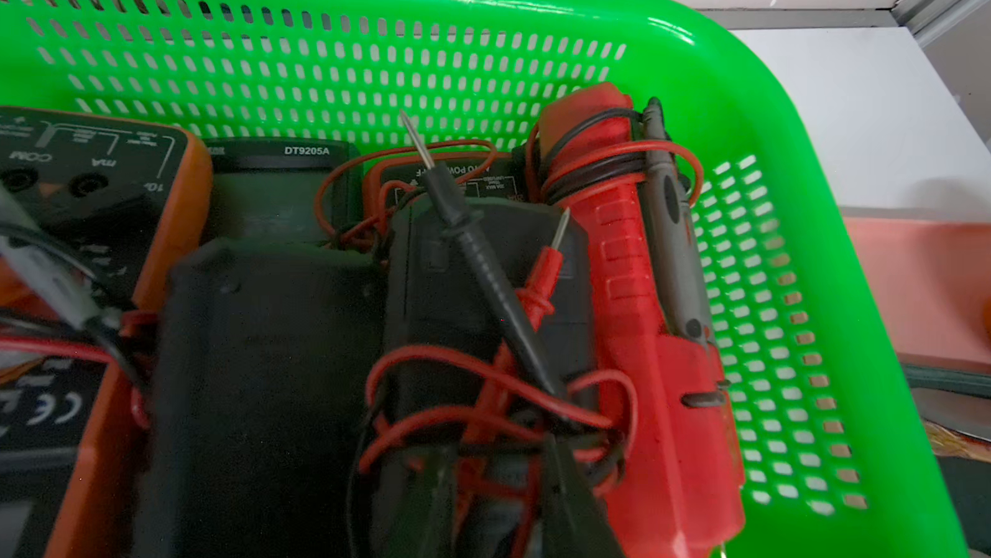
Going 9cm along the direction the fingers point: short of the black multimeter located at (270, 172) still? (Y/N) Y.
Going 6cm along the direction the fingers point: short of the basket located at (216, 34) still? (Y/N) Y.
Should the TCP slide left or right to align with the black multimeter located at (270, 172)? Left.
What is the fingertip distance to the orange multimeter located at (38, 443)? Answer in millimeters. About 116mm.
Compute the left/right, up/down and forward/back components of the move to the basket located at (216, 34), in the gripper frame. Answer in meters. 0.115m to the left; 0.075m up; 0.120m forward.
